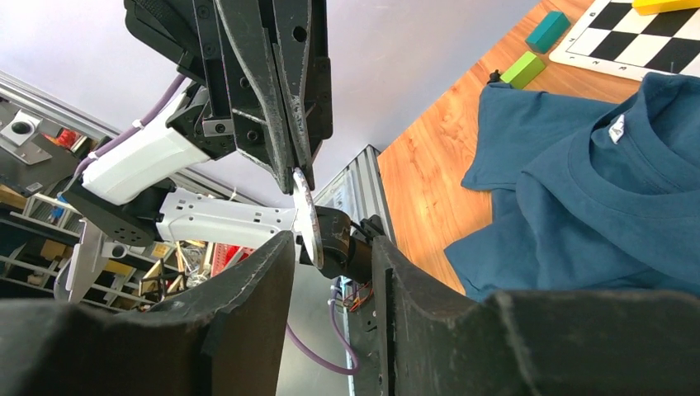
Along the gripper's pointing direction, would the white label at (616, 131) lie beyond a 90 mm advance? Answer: yes
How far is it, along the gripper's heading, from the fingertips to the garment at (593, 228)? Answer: About 86 mm, forward only.
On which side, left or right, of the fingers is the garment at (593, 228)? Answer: That's right.
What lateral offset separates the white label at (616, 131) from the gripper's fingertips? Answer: Looks like 235 mm to the right.
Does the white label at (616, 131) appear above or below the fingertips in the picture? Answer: The white label at (616, 131) appears above the fingertips in the picture.
